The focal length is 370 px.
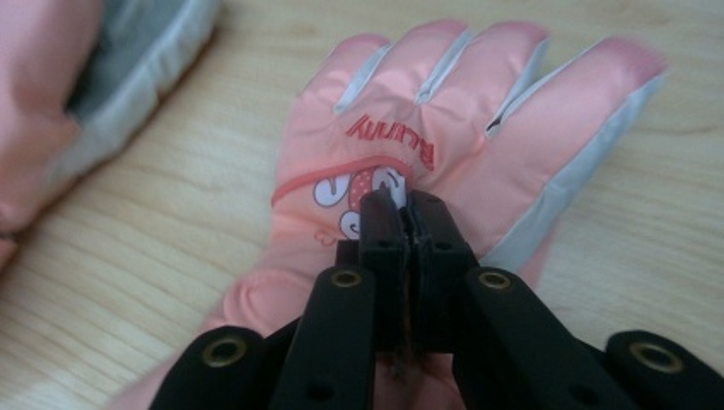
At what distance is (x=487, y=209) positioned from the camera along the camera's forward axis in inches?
4.39

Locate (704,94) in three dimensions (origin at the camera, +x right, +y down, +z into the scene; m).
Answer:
(0.154, -0.049, 0.166)

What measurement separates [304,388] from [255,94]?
15.1 cm

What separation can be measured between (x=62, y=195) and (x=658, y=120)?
25.6 centimetres

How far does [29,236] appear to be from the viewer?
0.146 m

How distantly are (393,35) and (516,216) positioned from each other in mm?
121

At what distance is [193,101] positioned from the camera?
171mm

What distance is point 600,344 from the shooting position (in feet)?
0.409

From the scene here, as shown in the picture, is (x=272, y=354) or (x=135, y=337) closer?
(x=272, y=354)

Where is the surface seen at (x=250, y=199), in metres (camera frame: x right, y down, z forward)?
(-0.045, -0.002, 0.150)

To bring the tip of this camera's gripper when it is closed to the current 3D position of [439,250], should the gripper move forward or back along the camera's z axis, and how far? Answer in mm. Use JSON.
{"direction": "back", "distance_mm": 36}

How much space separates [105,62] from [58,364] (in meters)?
0.114

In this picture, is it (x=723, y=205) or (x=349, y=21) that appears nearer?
(x=723, y=205)

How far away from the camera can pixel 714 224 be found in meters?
0.141

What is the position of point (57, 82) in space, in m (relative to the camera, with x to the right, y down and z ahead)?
(-0.107, -0.043, 0.129)

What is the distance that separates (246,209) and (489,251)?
9.3cm

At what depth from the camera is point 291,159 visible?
14.0 centimetres

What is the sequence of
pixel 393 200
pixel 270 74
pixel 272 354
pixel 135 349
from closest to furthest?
pixel 272 354, pixel 393 200, pixel 135 349, pixel 270 74

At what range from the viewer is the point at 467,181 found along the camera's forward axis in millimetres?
119

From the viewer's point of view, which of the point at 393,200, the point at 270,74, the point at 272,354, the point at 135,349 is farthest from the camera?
the point at 270,74

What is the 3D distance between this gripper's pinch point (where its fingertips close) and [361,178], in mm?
20

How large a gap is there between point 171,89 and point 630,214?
8.08 inches

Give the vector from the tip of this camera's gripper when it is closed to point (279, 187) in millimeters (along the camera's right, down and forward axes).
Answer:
(-40, -13, 27)

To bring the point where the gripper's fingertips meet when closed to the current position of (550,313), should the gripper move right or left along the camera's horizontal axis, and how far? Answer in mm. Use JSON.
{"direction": "right", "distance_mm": 23}

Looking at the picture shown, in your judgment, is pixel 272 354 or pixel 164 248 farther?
pixel 164 248

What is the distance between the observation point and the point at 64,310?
134 millimetres

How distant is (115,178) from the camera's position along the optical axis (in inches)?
6.14
